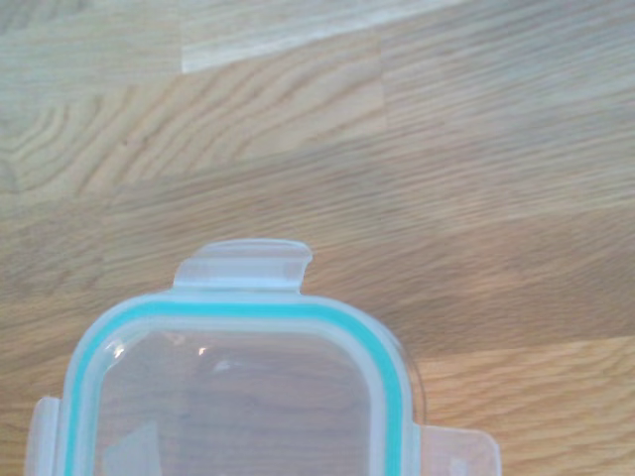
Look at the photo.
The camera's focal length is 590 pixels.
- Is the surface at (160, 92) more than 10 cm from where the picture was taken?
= Yep
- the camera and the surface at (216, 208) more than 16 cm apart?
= Yep
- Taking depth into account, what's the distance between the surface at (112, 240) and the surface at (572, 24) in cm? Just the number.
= 23.3
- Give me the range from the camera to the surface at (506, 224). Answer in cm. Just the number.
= 24.7
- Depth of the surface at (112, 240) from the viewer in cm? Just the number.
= 29.9
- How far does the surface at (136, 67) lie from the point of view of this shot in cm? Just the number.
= 31.0
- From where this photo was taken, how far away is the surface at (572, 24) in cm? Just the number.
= 25.0
